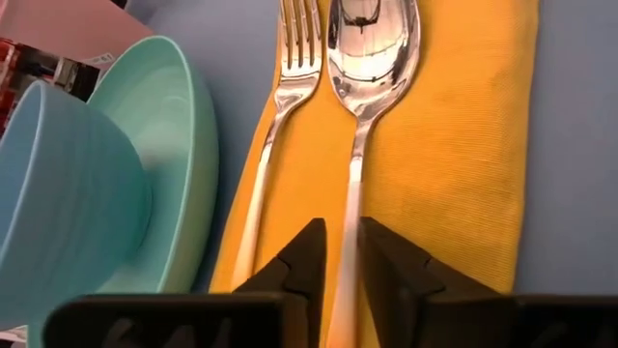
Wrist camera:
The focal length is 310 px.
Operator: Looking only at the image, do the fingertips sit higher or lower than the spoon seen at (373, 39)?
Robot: lower
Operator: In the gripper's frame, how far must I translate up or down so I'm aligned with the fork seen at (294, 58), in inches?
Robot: up: 2.2 inches
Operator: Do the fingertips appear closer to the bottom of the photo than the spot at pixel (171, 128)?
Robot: yep
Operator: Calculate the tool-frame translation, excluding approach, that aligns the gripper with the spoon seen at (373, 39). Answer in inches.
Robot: right: 0.6 inches, up: 2.5 inches
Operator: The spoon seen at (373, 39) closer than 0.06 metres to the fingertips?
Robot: nope
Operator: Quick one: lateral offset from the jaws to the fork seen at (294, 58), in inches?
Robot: left: 0.7 inches
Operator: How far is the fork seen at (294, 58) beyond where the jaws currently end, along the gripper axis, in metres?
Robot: approximately 0.068 metres
